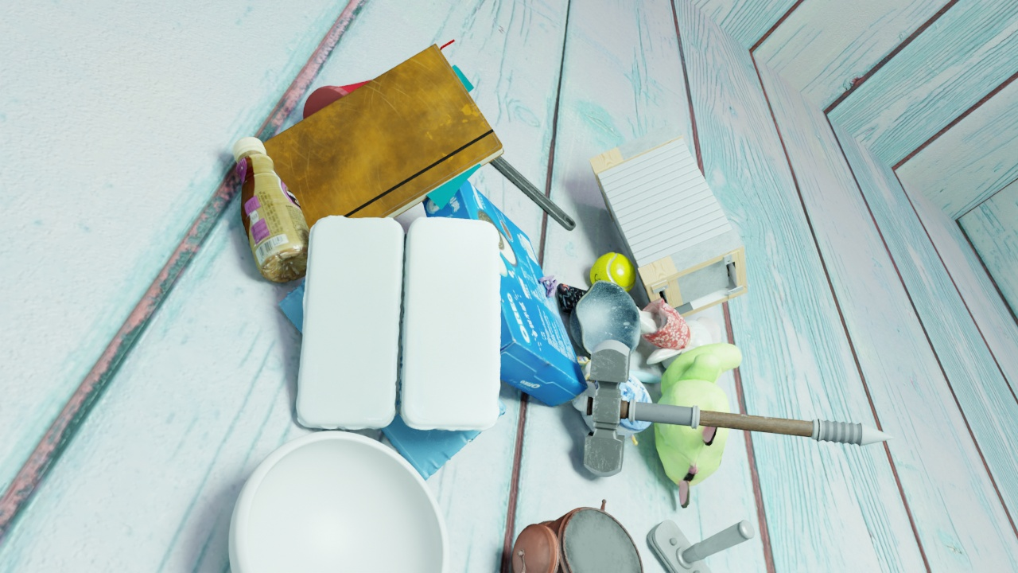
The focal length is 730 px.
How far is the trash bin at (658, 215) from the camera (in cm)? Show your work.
Opposite edges: (640, 140), (708, 307)
Real span ≈ 27.7 cm
Span in the image = sqrt((708 - 640)^2 + (307 - 140)^2) = 180 px
Distance = focal length * real span / span in the image = 730 * 27.7 / 180 = 112.3 cm
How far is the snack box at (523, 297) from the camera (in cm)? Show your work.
Opposite edges: (461, 186), (561, 404)
Real span ≈ 27.7 cm
Span in the image = sqrt((561 - 461)^2 + (404 - 186)^2) = 240 px
Distance = focal length * real span / span in the image = 730 * 27.7 / 240 = 84.3 cm
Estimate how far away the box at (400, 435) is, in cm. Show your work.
Opposite edges: (288, 292), (453, 456)
Real span ≈ 23.7 cm
Span in the image = sqrt((453 - 288)^2 + (456 - 292)^2) = 233 px
Distance = focal length * real span / span in the image = 730 * 23.7 / 233 = 74.3 cm
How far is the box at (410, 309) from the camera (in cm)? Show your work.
Opposite edges: (421, 217), (422, 430)
Real span ≈ 20.1 cm
Span in the image = sqrt((422 - 421)^2 + (430 - 217)^2) = 213 px
Distance = focal length * real span / span in the image = 730 * 20.1 / 213 = 68.9 cm
